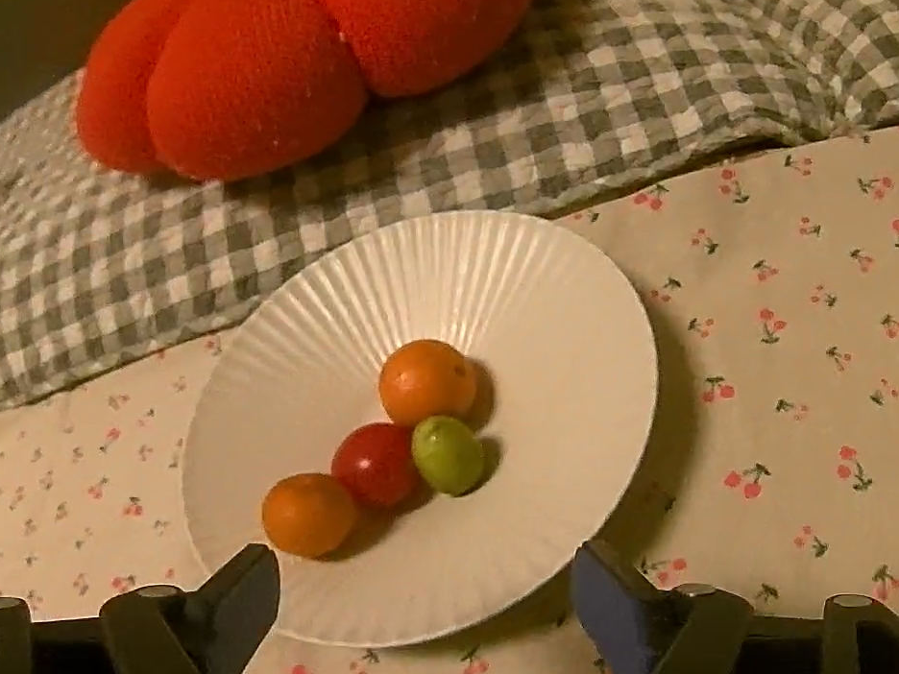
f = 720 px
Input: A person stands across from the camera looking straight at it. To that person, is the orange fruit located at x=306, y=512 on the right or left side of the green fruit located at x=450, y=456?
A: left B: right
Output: B
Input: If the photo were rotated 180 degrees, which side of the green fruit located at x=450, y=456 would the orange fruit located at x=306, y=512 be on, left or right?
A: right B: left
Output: A
